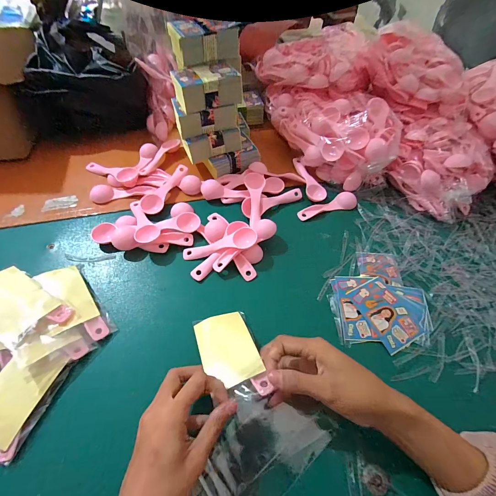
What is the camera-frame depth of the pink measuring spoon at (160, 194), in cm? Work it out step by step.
Opposite edges: (141, 209), (188, 169)
Physical size across the line of sight ≈ 10.4 cm
Size in the image = √((188 - 141)² + (209 - 169)²) = 62 px
Focal length ≈ 270 px
Distance = focal length × physical size / size in the image = 270 × 10.4 / 62 = 45.3 cm
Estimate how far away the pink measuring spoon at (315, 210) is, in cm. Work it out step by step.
Opposite edges: (296, 214), (356, 199)
Physical size across the line of sight ≈ 10.8 cm
Size in the image = √((356 - 296)² + (214 - 199)²) = 62 px
Distance = focal length × physical size / size in the image = 270 × 10.8 / 62 = 47.0 cm
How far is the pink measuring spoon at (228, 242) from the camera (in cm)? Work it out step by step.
Opposite edges: (184, 259), (255, 232)
Physical size across the line of sight ≈ 11.4 cm
Size in the image = √((255 - 184)² + (259 - 232)²) = 76 px
Distance = focal length × physical size / size in the image = 270 × 11.4 / 76 = 40.5 cm
